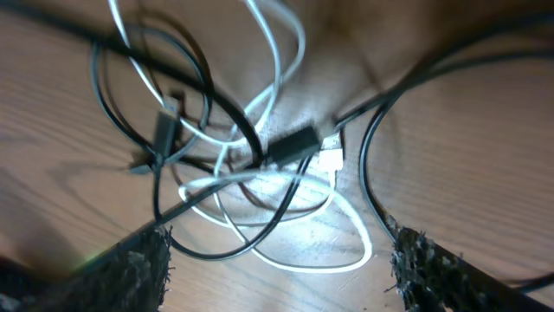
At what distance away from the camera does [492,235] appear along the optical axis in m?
0.168

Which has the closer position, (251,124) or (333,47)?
(333,47)

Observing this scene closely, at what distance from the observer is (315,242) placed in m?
0.205

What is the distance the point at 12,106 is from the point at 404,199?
0.304m

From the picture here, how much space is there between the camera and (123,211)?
9.65 inches

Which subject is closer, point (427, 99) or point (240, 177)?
point (427, 99)

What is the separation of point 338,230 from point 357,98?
0.093m

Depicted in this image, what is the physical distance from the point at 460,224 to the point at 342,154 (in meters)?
0.085

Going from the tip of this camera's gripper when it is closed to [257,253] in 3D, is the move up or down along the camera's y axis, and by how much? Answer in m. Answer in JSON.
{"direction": "down", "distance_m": 0.044}

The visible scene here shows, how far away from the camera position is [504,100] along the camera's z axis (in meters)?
0.137

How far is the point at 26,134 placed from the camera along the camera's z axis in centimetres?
23.6

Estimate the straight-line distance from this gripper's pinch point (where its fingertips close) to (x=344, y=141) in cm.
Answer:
9.4

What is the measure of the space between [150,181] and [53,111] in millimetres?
92

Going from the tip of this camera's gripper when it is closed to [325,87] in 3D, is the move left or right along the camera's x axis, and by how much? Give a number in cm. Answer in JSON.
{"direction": "right", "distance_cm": 2.8}

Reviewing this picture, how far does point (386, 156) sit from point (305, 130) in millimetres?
50

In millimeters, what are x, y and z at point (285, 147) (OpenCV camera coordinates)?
(7, -4, 176)

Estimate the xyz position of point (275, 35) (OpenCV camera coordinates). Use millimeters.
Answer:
(1, -64, 151)

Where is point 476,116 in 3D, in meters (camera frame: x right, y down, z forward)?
(0.104, -0.019, 0.143)

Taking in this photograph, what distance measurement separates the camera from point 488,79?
135 mm

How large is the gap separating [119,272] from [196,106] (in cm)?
12.7

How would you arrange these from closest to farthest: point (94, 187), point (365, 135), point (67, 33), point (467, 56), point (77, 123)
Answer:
point (467, 56) < point (365, 135) < point (67, 33) < point (77, 123) < point (94, 187)

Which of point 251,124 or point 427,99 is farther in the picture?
point 251,124

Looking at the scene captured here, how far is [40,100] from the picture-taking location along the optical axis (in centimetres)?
21.5

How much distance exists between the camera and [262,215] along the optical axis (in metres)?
0.206

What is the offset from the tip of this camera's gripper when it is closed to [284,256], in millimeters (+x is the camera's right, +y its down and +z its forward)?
(8, 45, 124)

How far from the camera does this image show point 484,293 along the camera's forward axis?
0.057 m

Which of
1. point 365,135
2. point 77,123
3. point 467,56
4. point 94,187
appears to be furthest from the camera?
point 94,187
